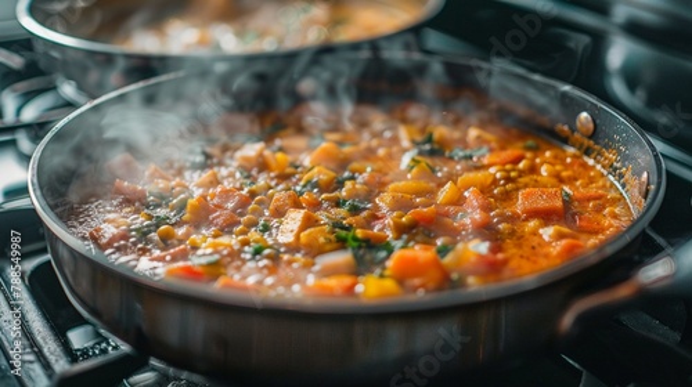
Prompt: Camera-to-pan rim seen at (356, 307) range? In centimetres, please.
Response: 49.7 centimeters

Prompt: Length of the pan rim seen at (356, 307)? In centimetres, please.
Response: 26.5 centimeters

